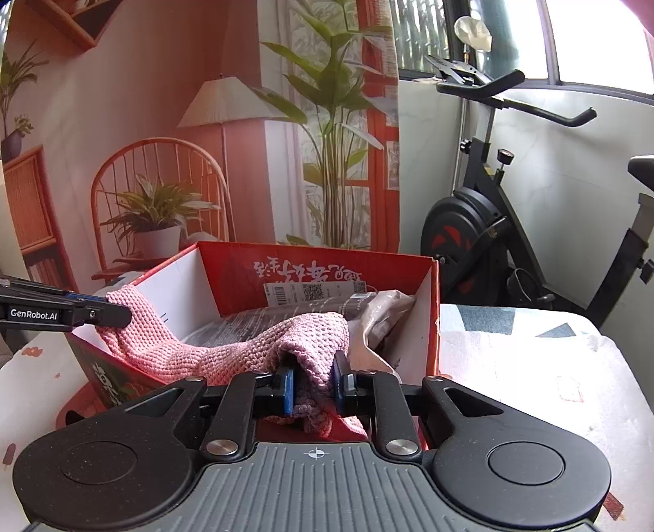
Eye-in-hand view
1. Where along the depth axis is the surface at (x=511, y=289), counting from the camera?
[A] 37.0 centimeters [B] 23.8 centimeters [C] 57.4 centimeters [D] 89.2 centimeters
[C]
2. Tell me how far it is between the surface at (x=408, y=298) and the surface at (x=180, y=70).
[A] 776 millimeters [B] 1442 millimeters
[A]
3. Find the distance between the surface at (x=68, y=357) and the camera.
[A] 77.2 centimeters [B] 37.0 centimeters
[B]
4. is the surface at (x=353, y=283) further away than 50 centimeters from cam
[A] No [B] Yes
[A]
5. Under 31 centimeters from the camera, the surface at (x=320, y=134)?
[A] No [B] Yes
[A]
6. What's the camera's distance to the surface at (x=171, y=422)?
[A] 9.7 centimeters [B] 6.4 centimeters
[B]
